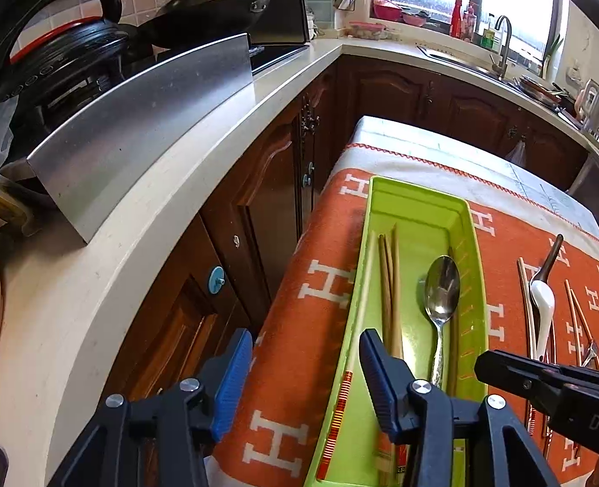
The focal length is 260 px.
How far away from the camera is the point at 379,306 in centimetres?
22.5

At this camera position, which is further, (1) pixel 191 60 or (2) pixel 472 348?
(1) pixel 191 60

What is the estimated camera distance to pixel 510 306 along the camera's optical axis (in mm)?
217

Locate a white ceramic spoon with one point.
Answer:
[541,300]

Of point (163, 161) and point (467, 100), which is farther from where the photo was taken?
point (467, 100)

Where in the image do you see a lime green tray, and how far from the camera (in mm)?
(421, 197), 271 mm

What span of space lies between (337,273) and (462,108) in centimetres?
89.3

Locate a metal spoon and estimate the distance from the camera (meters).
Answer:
[442,287], 0.208 meters

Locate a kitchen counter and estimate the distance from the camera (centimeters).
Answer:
(153, 218), 17.1 centimeters

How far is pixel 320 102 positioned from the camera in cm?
66.9

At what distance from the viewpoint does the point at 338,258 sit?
0.259 metres

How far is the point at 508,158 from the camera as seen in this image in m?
0.754

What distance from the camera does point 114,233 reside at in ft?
0.538

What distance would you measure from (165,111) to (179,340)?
248mm

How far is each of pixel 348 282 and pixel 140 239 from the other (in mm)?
180

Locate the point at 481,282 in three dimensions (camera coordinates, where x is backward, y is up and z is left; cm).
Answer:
(-18.7, -3.0, -15.7)

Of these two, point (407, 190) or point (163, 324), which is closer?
point (163, 324)

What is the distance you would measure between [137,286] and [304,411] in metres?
0.156

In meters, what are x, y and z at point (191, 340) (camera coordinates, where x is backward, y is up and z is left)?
(-0.303, -0.122, 0.140)

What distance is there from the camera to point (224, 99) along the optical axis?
30.8 centimetres

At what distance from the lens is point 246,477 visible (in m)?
0.135
